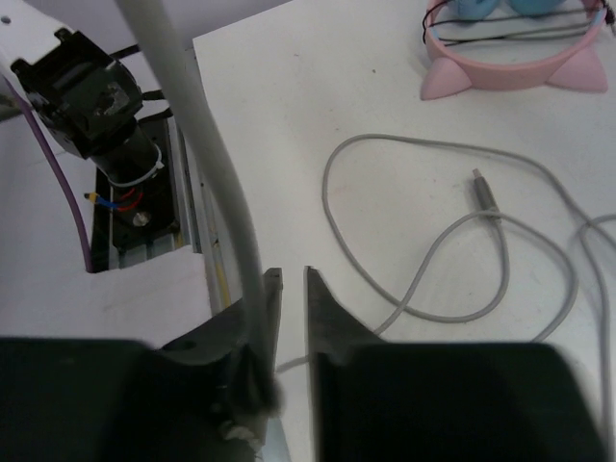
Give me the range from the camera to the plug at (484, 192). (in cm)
31.7
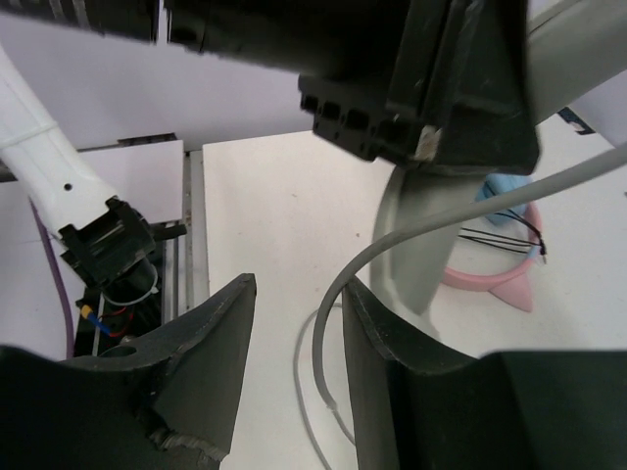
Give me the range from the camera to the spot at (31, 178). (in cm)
32.2
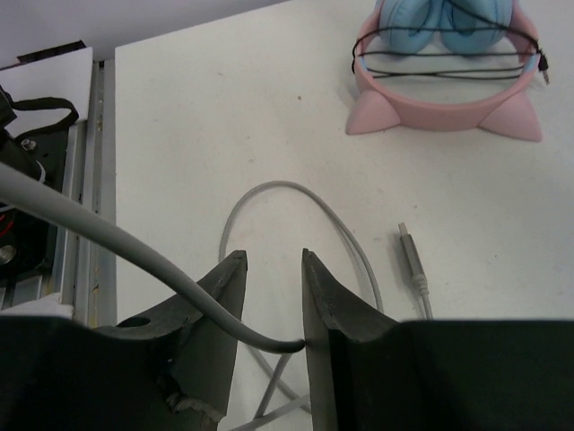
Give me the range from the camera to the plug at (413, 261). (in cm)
24.5
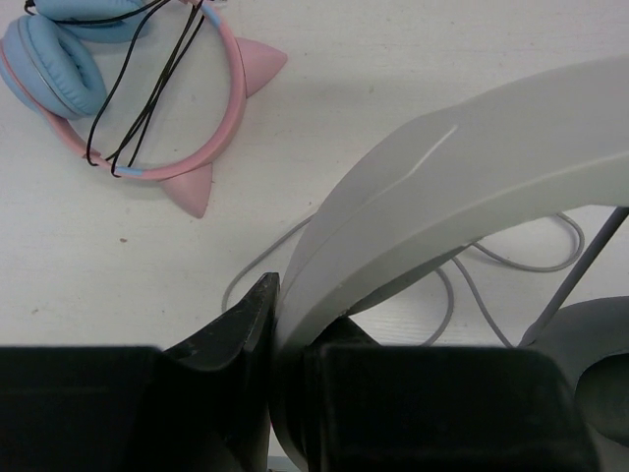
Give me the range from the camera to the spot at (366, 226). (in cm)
7.3
